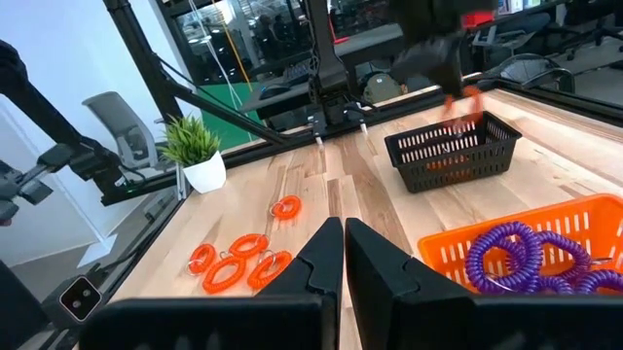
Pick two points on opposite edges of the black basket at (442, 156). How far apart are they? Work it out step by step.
Actual size ≈ 15.1 cm
Edge pixels: (395, 166), (521, 135)
Size in the image = √((521 - 395)² + (166 - 135)²) = 130 px
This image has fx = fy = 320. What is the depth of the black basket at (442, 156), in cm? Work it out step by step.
Depth = focal length · actual size / size in the image = 320 · 15.1 / 130 = 37.2 cm
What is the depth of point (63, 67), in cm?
280.6
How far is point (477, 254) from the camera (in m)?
0.24
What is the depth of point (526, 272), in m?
0.22
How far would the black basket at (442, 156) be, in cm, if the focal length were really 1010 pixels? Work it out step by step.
Depth = focal length · actual size / size in the image = 1010 · 15.1 / 130 = 117.3 cm
